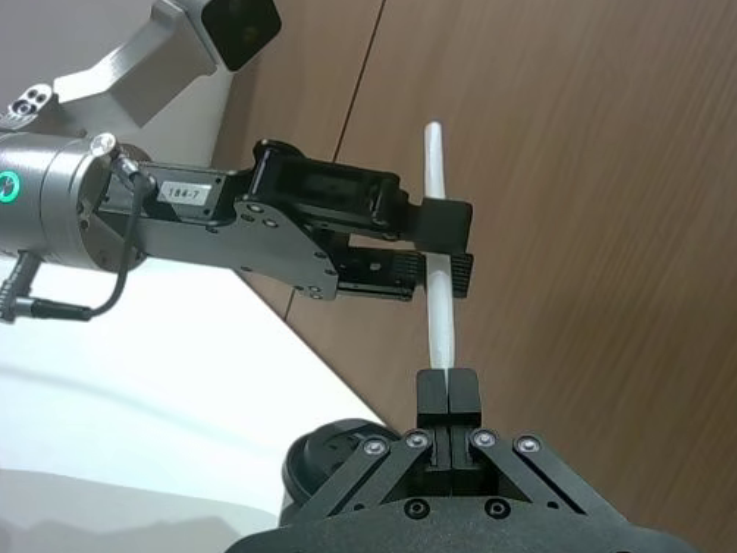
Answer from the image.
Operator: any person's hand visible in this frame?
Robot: No, there's no human hand in view.
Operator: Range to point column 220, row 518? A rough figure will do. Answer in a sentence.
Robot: The camera is separated from point column 220, row 518 by 41 centimeters.
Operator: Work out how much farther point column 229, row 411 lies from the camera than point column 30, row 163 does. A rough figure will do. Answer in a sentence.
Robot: Point column 229, row 411 is more remote from the camera than point column 30, row 163 by 29 centimeters.
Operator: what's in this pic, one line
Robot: Two robot grippers meet at a slim white rod in front of a brown wood-grain surface.
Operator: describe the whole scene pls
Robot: A silver robot arm with a black gripper reaches in from the left and holds a thin white rod. The black jaws at the bottom of the frame are closed at the rod's lower end. Behind them are a brown wood-grain surface and a bright white area at the lower left.
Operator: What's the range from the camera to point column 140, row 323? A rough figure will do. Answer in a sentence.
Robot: In this image, the depth of point column 140, row 323 is roughly 67 centimeters.
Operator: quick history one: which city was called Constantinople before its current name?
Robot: Istanbul was formerly called Constantinople.
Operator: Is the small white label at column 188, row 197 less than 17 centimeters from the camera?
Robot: nope
